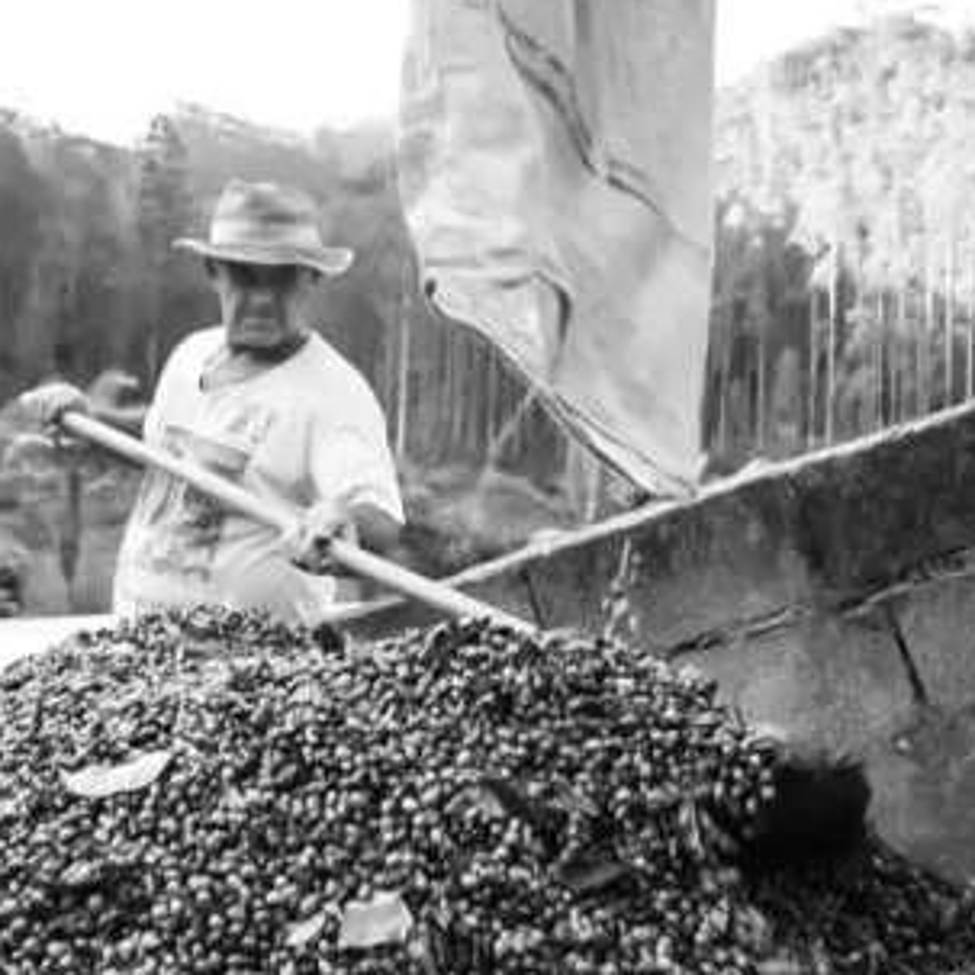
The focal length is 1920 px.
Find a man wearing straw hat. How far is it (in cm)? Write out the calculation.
Location: (252, 429)
Opposite edges: (236, 606), (281, 181)
Size in pixels = sqrt((281 - 236)**2 + (606 - 181)**2) = 427 px
True size ~ 73.3 cm
Distance from the camera = focal length * true size / size in pixels = 1920 * 73.3 / 427 = 329.6 cm
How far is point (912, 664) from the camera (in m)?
1.84
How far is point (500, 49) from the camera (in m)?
1.35
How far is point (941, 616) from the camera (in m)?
1.83
